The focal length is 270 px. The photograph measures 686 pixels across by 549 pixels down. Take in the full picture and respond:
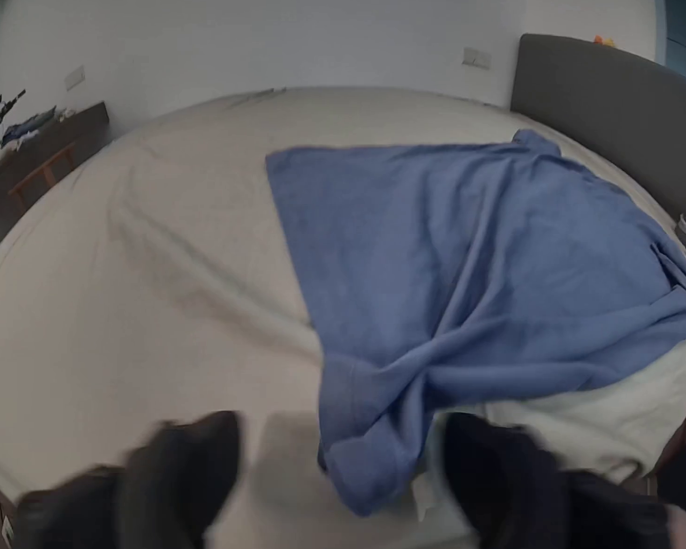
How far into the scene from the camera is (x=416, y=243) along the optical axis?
19.0 cm

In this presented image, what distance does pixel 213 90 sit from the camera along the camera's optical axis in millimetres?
1007

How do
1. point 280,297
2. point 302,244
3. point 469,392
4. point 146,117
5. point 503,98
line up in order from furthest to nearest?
point 503,98 > point 146,117 > point 302,244 > point 280,297 > point 469,392

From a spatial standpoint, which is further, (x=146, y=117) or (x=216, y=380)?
(x=146, y=117)

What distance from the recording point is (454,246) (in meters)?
0.197

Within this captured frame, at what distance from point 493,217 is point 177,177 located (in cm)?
39.2

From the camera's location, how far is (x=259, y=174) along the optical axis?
0.289 metres

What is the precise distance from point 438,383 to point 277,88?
1365mm

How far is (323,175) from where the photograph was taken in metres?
0.279

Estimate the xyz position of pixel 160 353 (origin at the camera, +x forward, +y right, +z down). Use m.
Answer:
(0.131, -0.110, 0.046)

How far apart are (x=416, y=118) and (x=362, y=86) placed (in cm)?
69.4

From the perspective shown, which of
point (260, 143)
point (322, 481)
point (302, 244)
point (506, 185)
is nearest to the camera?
point (322, 481)

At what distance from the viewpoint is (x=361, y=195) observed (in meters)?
0.248

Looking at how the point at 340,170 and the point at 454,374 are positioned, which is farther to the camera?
the point at 340,170

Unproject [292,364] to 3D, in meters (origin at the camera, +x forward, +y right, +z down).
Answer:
(0.132, -0.027, 0.047)

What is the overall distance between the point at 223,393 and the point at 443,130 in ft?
1.729

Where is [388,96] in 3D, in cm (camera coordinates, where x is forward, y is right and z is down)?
(75.3, 14.9, -59.4)

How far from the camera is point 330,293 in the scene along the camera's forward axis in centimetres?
16.3

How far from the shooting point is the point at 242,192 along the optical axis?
259mm

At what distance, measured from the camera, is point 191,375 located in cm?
12.4

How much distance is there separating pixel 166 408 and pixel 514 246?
0.904 ft

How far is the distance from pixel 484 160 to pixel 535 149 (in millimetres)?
208

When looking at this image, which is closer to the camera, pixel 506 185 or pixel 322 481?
pixel 322 481
